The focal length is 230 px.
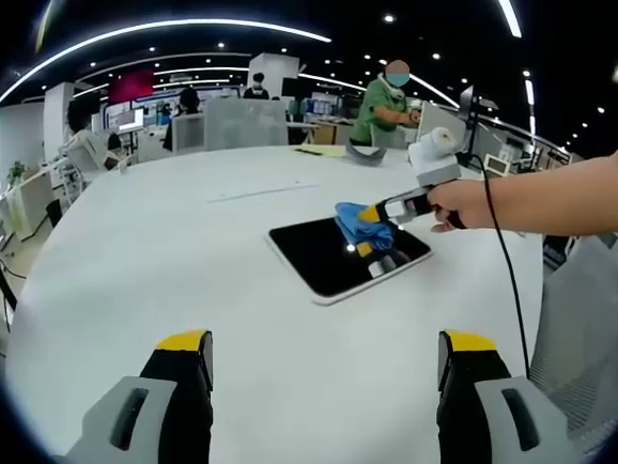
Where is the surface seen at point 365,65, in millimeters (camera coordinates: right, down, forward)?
(1464, -4541, 4839)

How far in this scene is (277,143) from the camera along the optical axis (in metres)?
1.138

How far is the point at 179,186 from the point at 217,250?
333 mm

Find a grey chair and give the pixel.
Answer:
(591,326)

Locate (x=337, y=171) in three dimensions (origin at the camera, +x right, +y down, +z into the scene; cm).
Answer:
(9.2, -19.8, 72.5)

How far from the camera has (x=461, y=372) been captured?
0.193 feet

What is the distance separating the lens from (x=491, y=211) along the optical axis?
198 mm

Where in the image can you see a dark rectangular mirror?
(334, 257)

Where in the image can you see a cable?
(508, 260)

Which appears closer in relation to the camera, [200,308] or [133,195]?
[200,308]

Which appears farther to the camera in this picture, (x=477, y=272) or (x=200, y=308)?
(x=477, y=272)

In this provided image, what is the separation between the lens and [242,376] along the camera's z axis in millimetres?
157

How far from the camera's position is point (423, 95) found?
16.000ft

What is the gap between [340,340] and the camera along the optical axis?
20.0 centimetres

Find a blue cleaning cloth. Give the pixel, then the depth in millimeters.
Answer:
[355,222], 373 millimeters

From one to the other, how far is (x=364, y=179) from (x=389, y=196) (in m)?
0.142

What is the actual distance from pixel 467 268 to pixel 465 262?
0.019 m

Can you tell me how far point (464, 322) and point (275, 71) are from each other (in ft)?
21.476

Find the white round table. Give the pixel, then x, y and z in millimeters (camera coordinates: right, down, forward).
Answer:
(179, 250), at (-191, 27, 295)

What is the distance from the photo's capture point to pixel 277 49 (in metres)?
4.549

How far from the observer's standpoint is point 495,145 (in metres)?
4.571

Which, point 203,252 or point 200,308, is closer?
point 200,308
